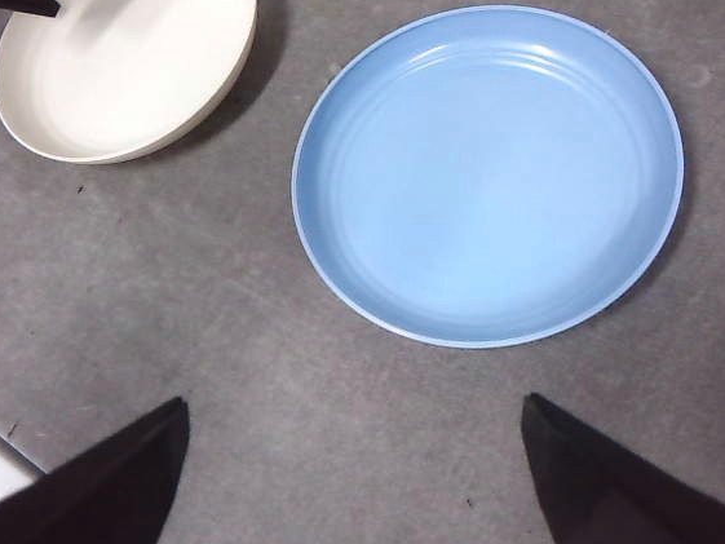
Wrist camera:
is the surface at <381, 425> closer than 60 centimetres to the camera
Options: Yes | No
Yes
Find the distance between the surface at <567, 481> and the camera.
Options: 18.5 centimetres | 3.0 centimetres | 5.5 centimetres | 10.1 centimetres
10.1 centimetres
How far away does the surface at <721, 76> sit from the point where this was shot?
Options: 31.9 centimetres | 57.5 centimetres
31.9 centimetres
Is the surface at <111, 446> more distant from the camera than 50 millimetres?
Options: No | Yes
Yes
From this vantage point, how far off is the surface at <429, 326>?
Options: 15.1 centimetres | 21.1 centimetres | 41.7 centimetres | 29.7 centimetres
29.7 centimetres
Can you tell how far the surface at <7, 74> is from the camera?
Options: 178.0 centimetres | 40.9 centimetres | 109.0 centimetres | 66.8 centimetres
40.9 centimetres
